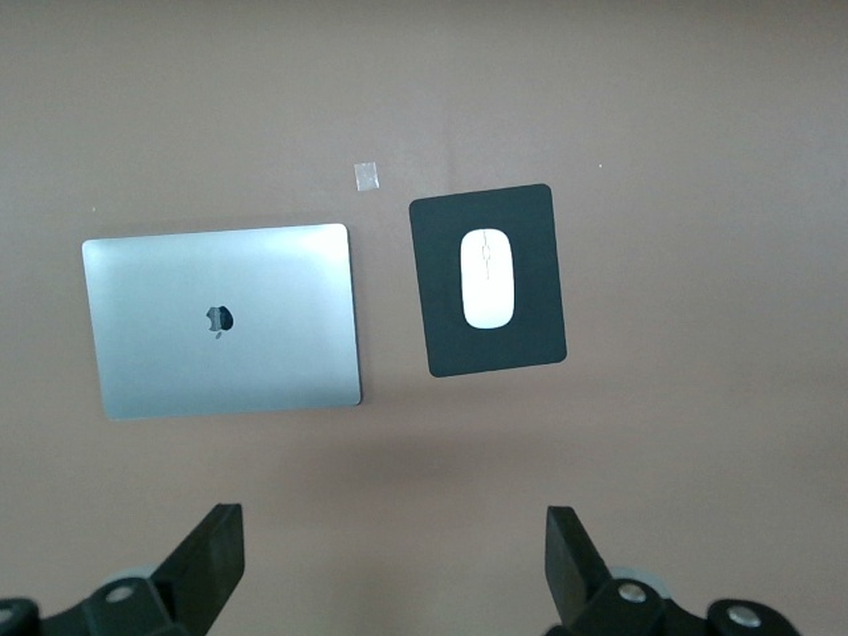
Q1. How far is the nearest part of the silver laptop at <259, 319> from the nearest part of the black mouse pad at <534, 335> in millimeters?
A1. 72

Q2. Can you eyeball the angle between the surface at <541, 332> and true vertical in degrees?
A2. 90

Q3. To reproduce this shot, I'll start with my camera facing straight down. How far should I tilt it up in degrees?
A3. 6

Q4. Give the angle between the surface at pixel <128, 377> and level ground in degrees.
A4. 1

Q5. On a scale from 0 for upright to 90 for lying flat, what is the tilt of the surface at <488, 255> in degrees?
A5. 90

